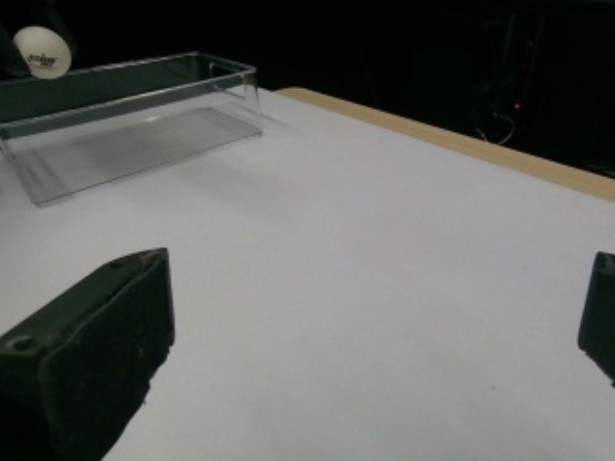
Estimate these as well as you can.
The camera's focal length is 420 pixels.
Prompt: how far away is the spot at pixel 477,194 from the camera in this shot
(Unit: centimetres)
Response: About 37.7 centimetres.

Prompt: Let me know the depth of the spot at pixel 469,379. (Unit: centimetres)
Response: About 21.7 centimetres.

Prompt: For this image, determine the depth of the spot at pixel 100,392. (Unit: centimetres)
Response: About 6.3 centimetres.

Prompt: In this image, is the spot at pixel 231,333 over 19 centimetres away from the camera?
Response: Yes.

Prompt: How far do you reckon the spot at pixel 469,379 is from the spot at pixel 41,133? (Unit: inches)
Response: About 16.0 inches.

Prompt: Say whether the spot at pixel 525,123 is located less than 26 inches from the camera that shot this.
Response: No.

